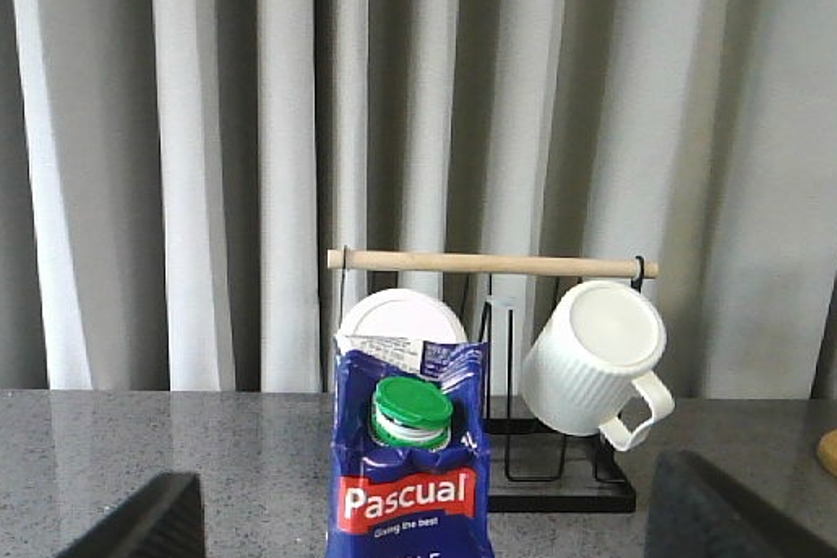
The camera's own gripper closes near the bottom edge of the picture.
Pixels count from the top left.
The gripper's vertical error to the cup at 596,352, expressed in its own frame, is 5.3 inches down.
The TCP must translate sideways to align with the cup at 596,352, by 4.2 inches right.
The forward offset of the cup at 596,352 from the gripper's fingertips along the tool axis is 15.2 inches.
